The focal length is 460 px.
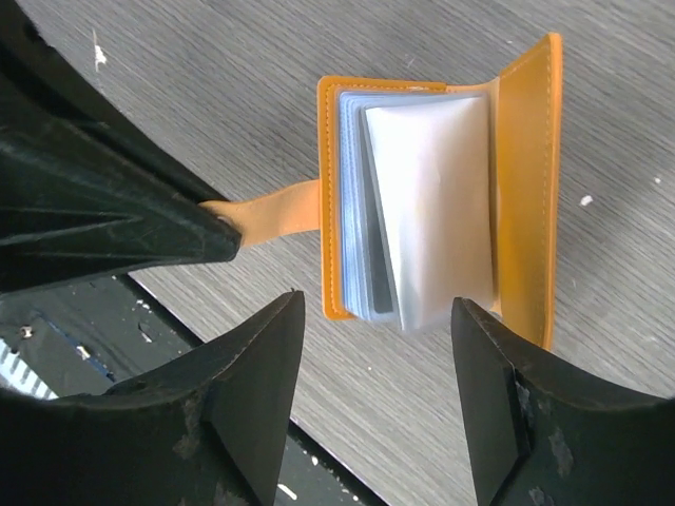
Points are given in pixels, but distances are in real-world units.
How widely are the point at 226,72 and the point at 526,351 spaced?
219mm

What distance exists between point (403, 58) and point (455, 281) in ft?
0.364

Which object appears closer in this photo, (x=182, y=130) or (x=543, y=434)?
(x=543, y=434)

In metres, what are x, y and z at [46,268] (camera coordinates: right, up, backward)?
(-0.092, -0.005, -0.154)

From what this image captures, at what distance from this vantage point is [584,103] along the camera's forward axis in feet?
0.613

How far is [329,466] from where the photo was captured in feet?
0.860

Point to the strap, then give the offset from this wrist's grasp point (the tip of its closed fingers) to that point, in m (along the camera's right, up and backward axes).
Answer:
(271, 211), offset (-0.036, 0.033, -0.026)

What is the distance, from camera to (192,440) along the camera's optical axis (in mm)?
67

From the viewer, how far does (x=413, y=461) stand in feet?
0.792

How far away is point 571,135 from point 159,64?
22.0 cm

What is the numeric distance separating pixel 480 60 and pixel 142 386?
0.624 feet

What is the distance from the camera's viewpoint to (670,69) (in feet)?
0.568

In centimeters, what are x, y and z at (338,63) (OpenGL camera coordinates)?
(0.1, 9.3, -22.5)

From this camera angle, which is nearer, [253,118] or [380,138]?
[380,138]

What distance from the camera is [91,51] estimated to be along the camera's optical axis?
0.917ft

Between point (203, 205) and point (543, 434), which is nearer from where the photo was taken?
point (543, 434)

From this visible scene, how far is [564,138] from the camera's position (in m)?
0.191

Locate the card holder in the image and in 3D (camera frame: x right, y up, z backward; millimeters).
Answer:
[523,179], at (63, 25, -150)

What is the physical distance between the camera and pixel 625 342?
0.634 ft
